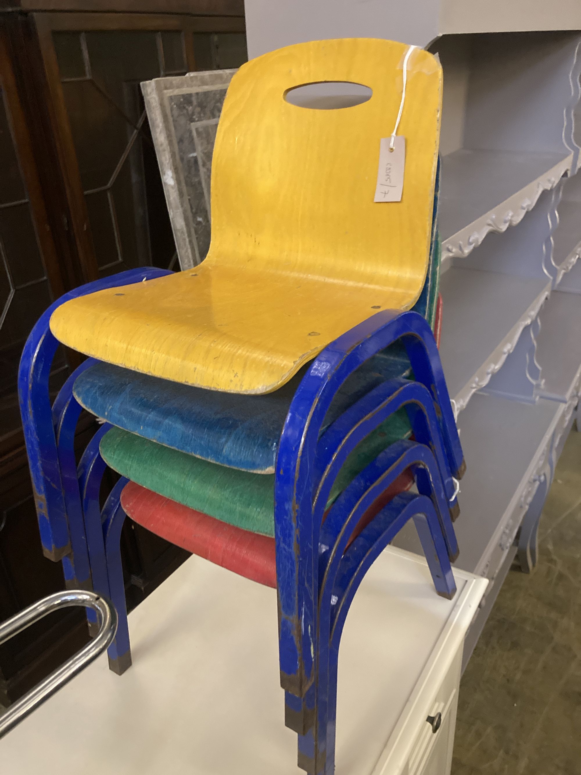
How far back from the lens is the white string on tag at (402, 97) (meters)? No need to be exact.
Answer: 0.87 meters
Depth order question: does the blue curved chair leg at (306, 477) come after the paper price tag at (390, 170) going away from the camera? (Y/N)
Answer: N
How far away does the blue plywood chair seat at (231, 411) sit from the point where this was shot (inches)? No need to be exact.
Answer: 31 inches
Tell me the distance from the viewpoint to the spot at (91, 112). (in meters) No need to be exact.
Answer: 1.32 meters
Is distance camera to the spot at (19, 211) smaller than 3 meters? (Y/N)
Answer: Y
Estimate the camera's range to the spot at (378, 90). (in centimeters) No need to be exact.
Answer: 89 centimeters
